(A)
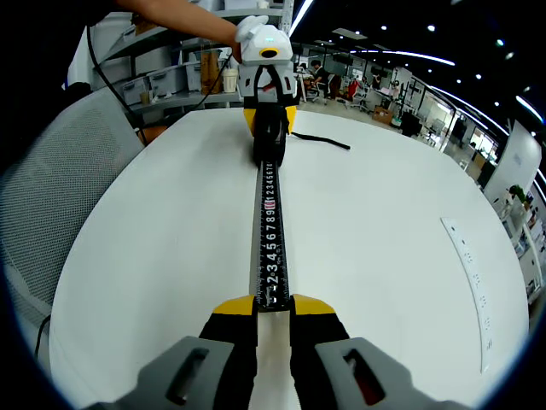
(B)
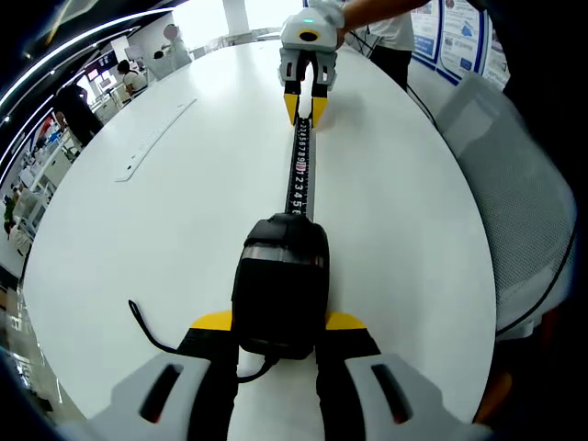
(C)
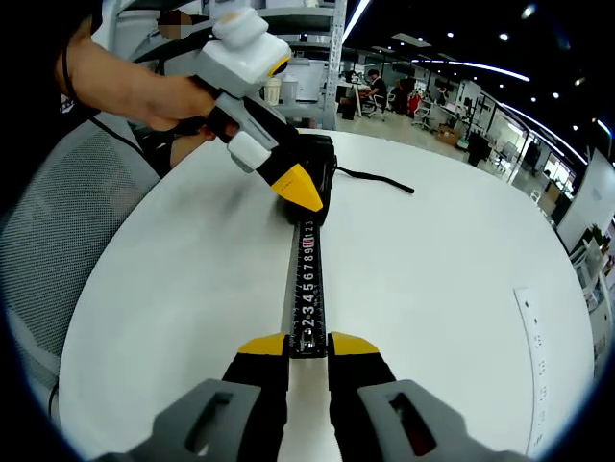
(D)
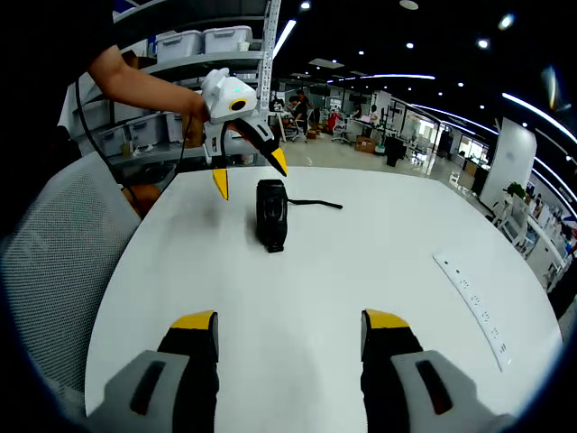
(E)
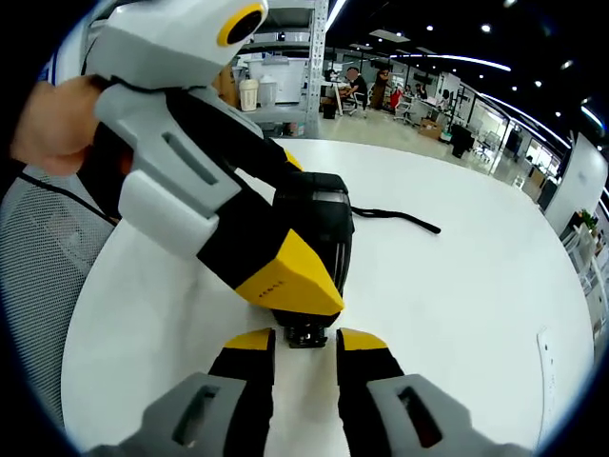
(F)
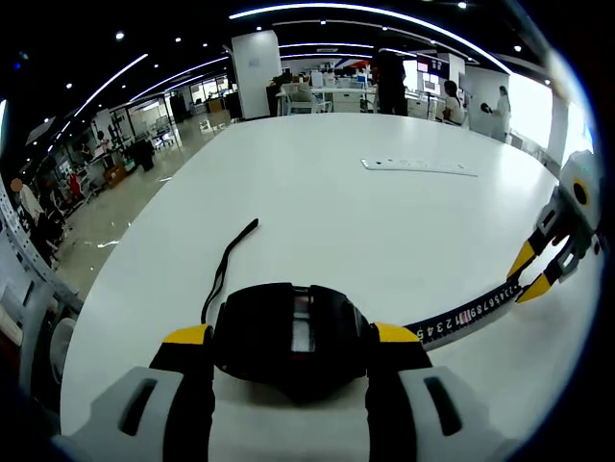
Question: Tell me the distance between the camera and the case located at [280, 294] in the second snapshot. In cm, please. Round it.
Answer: 8cm

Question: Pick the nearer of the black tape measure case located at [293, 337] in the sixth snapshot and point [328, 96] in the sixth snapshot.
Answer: the black tape measure case located at [293, 337] in the sixth snapshot

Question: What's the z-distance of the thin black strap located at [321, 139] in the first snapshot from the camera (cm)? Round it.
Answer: 34cm

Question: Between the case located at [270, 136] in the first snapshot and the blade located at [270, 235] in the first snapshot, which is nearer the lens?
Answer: the blade

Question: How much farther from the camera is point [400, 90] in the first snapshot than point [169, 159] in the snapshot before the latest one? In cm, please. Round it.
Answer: 313cm

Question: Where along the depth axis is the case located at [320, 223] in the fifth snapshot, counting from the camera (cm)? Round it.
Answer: 9cm

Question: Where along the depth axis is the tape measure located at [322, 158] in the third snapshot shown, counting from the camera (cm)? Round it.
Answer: 19cm

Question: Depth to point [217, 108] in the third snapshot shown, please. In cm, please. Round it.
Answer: 12cm

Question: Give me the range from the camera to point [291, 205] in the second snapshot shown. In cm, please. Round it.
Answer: 19cm

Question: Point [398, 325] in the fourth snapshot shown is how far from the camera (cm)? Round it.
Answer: 8cm

